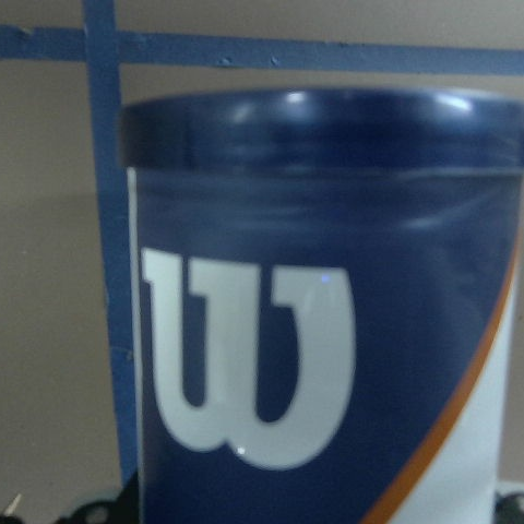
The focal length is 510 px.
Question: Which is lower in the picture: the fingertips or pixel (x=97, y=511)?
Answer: Pixel (x=97, y=511).

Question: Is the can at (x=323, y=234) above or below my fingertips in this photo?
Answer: Above.

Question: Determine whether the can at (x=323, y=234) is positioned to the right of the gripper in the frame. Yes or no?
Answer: Yes.

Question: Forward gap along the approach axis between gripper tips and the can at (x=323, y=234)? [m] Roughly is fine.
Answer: 0.03 m.

